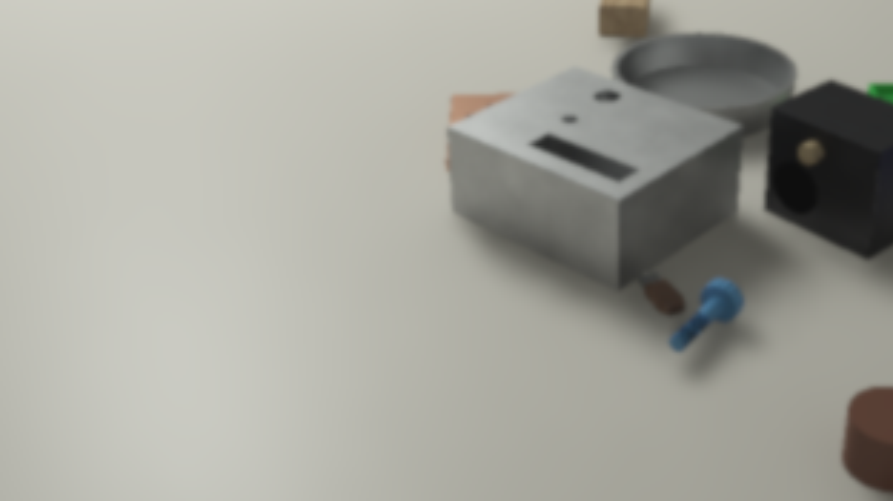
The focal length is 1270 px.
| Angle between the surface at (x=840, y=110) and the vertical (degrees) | 90 |
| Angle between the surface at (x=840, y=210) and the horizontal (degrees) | 90 |
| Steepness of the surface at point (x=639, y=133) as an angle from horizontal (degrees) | 0 |
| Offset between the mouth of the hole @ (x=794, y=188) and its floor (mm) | 21 |
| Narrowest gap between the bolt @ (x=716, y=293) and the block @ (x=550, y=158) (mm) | 49 |
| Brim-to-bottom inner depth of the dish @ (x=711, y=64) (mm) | 24 |
